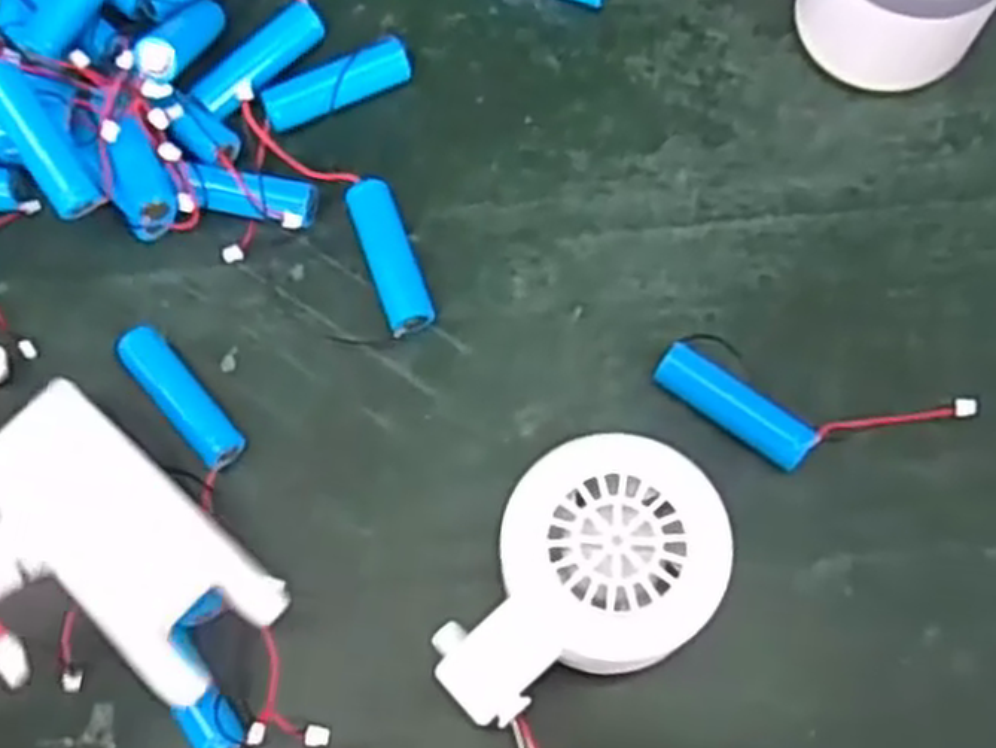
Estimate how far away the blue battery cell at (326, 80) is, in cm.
36.3
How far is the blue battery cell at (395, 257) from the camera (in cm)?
34.6
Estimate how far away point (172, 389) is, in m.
0.330
